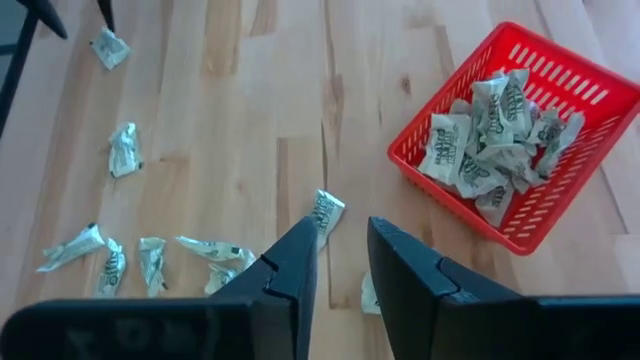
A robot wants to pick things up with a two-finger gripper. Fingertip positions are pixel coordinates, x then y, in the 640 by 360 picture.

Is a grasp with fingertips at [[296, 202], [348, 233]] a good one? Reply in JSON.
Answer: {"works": true}

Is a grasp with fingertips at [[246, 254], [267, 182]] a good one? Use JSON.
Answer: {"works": false, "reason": "misses"}

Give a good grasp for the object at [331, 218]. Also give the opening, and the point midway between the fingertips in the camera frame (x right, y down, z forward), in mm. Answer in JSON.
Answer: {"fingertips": [[298, 203], [348, 229]], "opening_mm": 49, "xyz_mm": [4, 33, 280]}

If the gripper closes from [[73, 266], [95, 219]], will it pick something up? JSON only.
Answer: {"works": false, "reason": "slips"}

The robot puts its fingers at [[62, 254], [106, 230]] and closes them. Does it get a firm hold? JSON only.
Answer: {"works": false, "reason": "finger_hits_object"}

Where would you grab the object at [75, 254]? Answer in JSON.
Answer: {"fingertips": [[66, 228], [79, 277]]}

